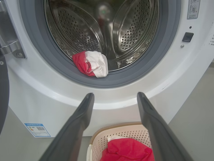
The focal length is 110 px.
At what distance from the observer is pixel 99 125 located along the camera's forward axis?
0.427 m

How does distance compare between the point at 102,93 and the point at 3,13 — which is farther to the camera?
the point at 102,93

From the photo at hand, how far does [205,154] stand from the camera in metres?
0.471

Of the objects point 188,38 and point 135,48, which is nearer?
point 188,38

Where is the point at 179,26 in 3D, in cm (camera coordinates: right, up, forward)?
(17.1, 12.7, 24.7)

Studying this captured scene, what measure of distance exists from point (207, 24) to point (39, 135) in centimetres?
68.2

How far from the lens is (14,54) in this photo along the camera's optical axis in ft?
0.903

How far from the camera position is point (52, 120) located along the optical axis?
409 mm

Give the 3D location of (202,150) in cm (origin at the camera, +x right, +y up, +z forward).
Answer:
(48.4, -35.3, 48.7)

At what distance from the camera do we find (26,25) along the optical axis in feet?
0.809

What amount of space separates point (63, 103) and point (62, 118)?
0.087m

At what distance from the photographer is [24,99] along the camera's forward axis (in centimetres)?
34.8

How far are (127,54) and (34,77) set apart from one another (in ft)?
1.619

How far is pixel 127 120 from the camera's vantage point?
0.396 meters

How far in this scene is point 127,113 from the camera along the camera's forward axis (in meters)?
0.369

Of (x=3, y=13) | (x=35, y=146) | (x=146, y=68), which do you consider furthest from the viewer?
(x=35, y=146)

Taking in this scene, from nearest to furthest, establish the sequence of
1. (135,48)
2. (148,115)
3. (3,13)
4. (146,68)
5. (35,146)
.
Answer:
1. (148,115)
2. (3,13)
3. (146,68)
4. (35,146)
5. (135,48)

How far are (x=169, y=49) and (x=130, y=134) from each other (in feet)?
1.100

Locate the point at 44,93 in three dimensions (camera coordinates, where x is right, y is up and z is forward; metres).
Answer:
(-0.183, -0.038, 0.329)

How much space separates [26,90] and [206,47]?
50.6 cm

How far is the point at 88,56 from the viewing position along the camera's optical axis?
36.6 centimetres

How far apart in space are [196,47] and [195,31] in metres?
0.041

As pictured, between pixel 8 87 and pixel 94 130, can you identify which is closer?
pixel 8 87
